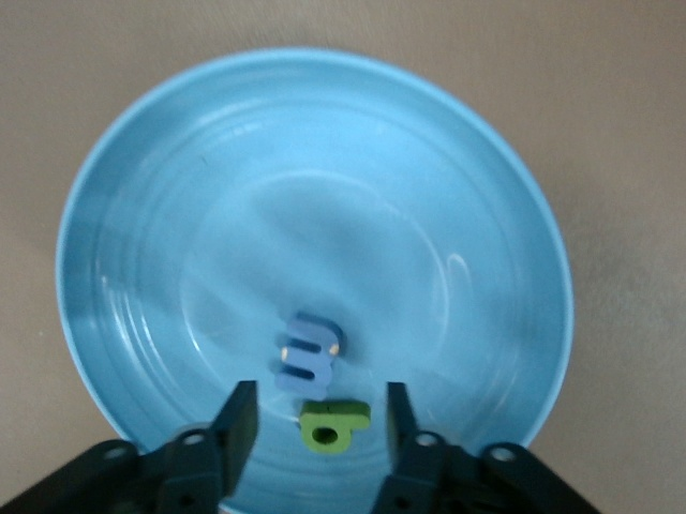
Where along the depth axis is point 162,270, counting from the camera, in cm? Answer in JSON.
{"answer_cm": 17.8}
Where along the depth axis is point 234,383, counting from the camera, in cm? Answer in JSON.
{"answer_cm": 19.5}
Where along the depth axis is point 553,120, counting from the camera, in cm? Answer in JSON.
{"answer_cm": 15.1}
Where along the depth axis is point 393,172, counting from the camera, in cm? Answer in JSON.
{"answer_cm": 15.5}
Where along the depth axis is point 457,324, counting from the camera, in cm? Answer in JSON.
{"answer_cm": 17.3}
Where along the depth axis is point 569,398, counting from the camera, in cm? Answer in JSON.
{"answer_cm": 18.4}
